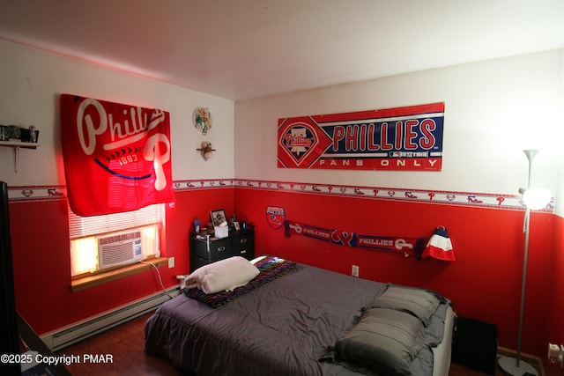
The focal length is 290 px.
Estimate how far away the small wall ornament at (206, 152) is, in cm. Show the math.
Endpoints: (200, 143), (211, 156)
Physical span ≈ 22.5 cm
Span in the image = √((211 - 200)² + (156 - 143)²) = 17 px
Distance = focal length × physical span / span in the image = 290 × 22.5 / 17 = 383.8 cm
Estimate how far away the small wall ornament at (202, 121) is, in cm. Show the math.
Endpoints: (203, 107), (203, 134)
Physical span ≈ 35.7 cm
Span in the image = 134 - 107 = 27 px
Distance = focal length × physical span / span in the image = 290 × 35.7 / 27 = 383.4 cm
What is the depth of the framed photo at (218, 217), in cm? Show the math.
Endpoints: (216, 209), (219, 225)
Physical span ≈ 22.8 cm
Span in the image = √((219 - 216)² + (225 - 209)²) = 16 px
Distance = focal length × physical span / span in the image = 290 × 22.8 / 16 = 413.2 cm
